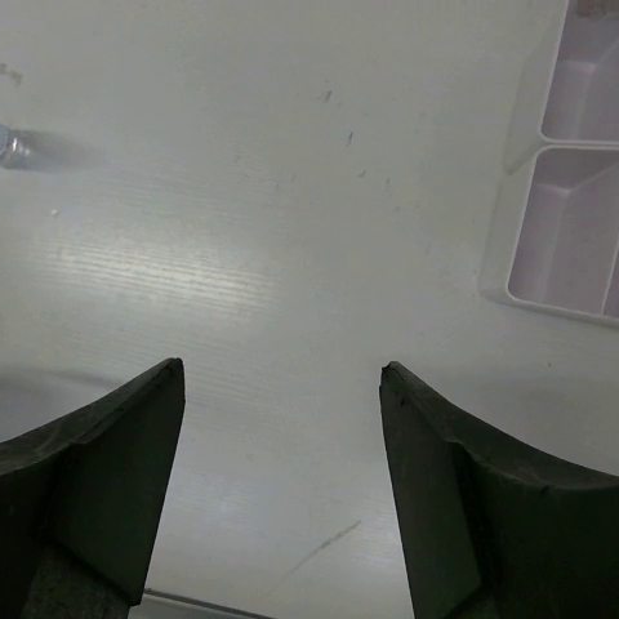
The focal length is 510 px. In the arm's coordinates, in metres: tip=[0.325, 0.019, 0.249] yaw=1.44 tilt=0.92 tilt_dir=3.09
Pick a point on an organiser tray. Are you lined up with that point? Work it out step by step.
Organiser tray: pixel (599, 194)
Going straight down, the gripper lands at: (327, 344)
Gap right in the image ~ 0.170 m
Gap up in the image ~ 0.094 m
Image right, in the arm's axes = (cos(yaw), sin(yaw)) = (cos(1.44), sin(1.44)) = (0.130, 0.991)
Image up, in the arm's axes = (-sin(yaw), cos(yaw)) = (-0.991, 0.130)
Move = gap right * image right + gap up * image up = 0.170 * (0.130, 0.991) + 0.094 * (-0.991, 0.130) = (-0.071, 0.181) m
Target = tip + move = (0.325, 0.019) + (-0.071, 0.181) = (0.254, 0.200) m
Distance to move = sqrt((-0.071)**2 + 0.181**2) = 0.194 m
Lined up (within 0.02 m)? 0.194 >= 0.02, so no
